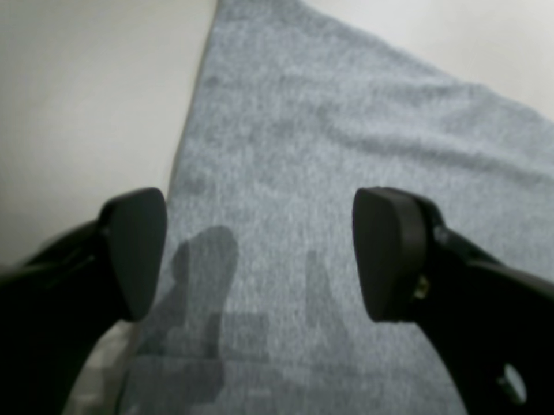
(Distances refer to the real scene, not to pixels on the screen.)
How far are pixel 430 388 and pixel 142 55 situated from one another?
11.51 inches

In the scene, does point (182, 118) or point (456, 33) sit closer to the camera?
point (182, 118)

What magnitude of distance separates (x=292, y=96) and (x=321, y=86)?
23mm

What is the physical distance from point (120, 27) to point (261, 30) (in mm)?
84

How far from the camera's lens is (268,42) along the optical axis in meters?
0.203

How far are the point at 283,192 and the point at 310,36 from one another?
110 millimetres

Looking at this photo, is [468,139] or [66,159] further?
[468,139]

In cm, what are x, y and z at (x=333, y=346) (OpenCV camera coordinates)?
(3.7, 9.0, 20.4)

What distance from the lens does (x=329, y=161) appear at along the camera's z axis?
21.1cm

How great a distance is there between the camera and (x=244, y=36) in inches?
7.81

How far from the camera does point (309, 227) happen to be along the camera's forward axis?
7.96 inches

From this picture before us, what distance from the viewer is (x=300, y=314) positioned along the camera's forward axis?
198mm

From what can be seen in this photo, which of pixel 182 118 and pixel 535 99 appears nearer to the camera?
pixel 182 118

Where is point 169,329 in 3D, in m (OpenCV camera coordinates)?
(-0.060, 0.069, 0.173)

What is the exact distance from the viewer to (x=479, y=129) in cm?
26.0

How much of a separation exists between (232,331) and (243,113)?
132 millimetres

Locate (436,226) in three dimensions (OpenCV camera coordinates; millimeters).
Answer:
(37, 4, 74)

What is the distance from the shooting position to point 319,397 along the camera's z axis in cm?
20.0

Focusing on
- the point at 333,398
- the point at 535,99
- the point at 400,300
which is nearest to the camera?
the point at 400,300

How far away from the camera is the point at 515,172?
0.271 metres

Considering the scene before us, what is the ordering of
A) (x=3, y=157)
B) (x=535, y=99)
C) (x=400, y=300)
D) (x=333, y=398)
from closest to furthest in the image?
(x=400, y=300) < (x=3, y=157) < (x=333, y=398) < (x=535, y=99)

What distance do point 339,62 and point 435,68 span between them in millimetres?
85

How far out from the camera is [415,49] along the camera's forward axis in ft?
0.803
